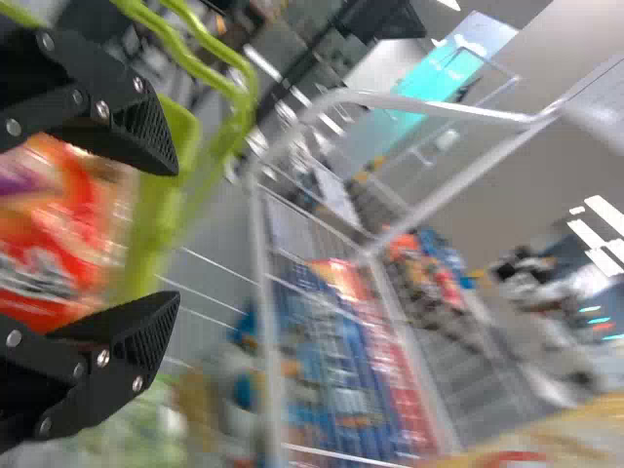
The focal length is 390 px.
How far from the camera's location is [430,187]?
2166mm

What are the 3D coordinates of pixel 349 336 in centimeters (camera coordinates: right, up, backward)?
(4.2, -13.3, -48.4)

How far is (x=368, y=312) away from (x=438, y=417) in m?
0.15

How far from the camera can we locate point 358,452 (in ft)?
1.30

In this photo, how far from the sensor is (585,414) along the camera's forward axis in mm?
311

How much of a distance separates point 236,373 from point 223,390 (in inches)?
0.98

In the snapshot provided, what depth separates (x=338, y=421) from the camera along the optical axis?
41.4cm

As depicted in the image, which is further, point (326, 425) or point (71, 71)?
point (326, 425)

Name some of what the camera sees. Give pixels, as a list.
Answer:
- red-orange bag (49, 253)

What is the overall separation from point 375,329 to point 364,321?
0.064 ft

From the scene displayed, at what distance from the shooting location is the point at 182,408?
512 millimetres

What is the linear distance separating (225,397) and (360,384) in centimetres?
17.1

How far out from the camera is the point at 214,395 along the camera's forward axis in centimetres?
48.9

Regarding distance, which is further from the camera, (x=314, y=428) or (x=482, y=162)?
(x=482, y=162)

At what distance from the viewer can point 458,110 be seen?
1.622 feet

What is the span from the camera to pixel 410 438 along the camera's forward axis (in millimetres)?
432

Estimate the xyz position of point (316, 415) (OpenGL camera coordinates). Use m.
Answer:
(0.000, -0.205, -0.425)

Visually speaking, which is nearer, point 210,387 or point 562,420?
point 562,420
